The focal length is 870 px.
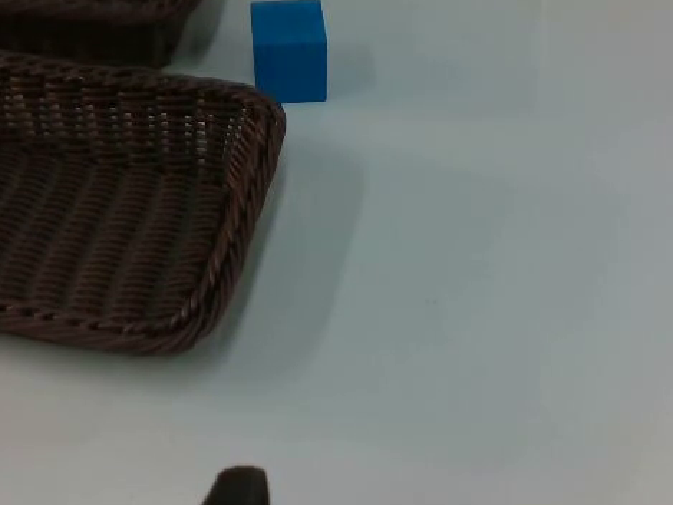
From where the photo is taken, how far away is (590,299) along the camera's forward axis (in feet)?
1.628

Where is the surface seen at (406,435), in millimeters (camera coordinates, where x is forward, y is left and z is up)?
(434, -35, -91)

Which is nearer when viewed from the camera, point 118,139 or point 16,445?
point 16,445

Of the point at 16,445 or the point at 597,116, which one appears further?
the point at 597,116

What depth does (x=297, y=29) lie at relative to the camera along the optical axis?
0.581 metres

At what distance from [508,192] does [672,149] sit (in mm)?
118

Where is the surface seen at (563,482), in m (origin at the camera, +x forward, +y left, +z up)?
(0.419, -0.108, -0.110)

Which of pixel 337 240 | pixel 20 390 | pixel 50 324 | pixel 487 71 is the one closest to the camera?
pixel 50 324

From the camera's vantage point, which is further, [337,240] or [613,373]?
[337,240]

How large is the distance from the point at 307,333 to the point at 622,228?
8.02 inches

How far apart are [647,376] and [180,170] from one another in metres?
0.293

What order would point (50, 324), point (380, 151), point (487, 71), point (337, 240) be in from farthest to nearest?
point (487, 71) > point (380, 151) > point (337, 240) > point (50, 324)

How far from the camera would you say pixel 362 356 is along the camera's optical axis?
0.466 meters

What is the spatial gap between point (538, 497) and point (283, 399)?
133mm

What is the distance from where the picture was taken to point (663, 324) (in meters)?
0.485

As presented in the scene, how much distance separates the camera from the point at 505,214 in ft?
1.773

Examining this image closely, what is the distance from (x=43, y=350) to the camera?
1.523 ft

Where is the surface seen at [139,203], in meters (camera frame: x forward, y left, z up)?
(0.522, 0.118, 0.030)

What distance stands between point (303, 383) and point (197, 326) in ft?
0.231

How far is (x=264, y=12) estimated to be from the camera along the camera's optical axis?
0.592 m

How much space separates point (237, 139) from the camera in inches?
20.39

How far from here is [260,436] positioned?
431 millimetres

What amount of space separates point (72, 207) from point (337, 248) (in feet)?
0.524
